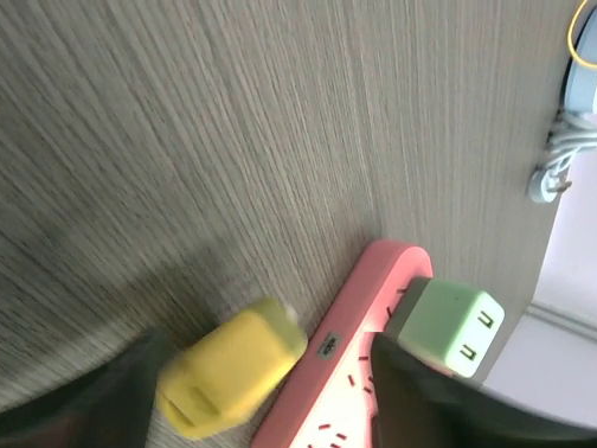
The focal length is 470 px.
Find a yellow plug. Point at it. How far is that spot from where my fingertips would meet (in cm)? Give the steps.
Where the fingertips would meet: at (269, 344), depth ≈ 14.9 cm
Yellow plug: at (224, 382), depth ≈ 15.4 cm
Ahead = object depth − fingertip depth = 15.4 − 14.9 = 0.5 cm
Right of the fingertips ≈ -1.5 cm
Down from the fingertips ≈ 1.3 cm
Straight-line distance = √(ahead² + right² + down²) = √(0.5² + (-1.5)² + 1.3²) = 2.0 cm
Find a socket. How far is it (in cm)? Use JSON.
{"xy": [355, 379], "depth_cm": 24.9}
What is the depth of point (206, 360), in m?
0.15
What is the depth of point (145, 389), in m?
0.12
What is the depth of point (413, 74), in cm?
23.4
